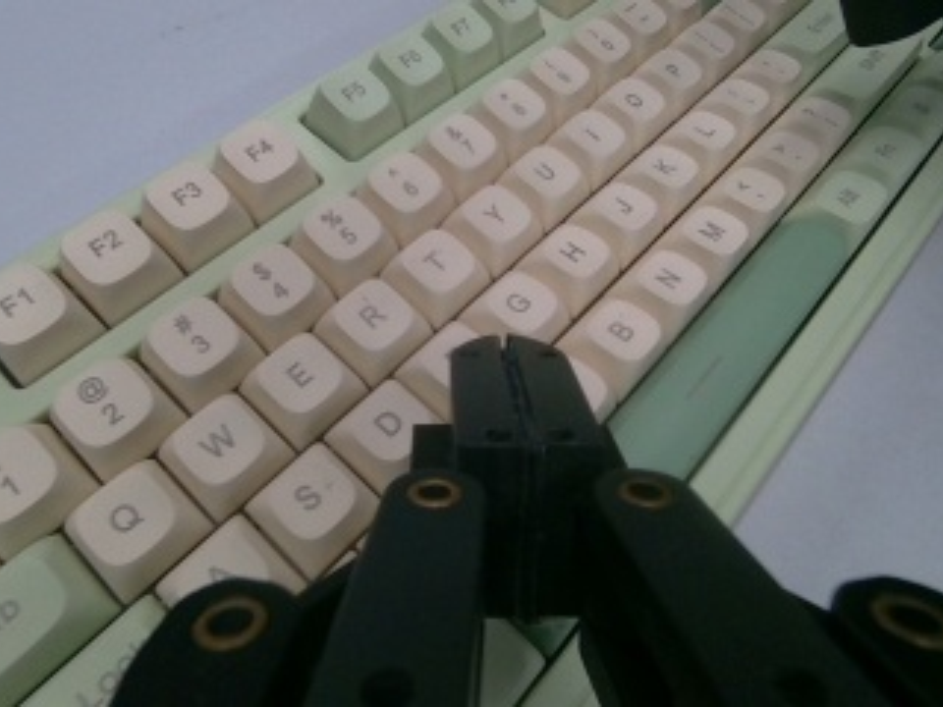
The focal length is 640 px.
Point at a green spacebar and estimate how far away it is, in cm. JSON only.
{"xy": [673, 419], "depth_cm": 12.3}
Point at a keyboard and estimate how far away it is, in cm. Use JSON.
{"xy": [632, 181], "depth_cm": 15.6}
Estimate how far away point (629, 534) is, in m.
0.061
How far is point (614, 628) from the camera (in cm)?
6.6
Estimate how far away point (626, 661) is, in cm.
6.4
